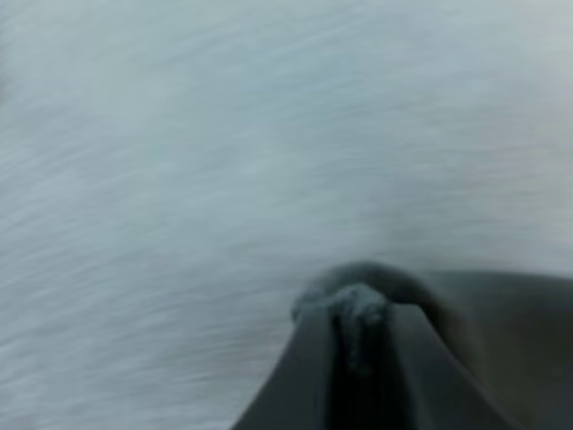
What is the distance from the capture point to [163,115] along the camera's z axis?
319mm

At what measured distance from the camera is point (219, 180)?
1.017ft

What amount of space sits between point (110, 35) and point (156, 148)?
0.200 ft

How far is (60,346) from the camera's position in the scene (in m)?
0.286

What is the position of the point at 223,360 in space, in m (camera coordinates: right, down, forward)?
(-0.025, 0.059, 0.286)

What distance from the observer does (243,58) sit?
329mm

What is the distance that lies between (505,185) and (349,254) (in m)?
0.079

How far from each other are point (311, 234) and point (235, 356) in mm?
61

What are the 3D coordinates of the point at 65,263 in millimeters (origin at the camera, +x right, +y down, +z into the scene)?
(-91, 20, 296)

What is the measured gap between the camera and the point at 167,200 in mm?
306

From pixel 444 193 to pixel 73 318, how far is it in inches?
6.53

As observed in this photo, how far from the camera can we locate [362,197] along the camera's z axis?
30.9cm

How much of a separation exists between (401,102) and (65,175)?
0.154 m

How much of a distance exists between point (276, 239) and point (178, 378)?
6.9 centimetres

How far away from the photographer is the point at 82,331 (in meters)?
0.288

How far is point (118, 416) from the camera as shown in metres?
0.278

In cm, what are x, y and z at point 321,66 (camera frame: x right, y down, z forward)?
(1.6, -7.0, 32.9)

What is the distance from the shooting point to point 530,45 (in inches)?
13.22
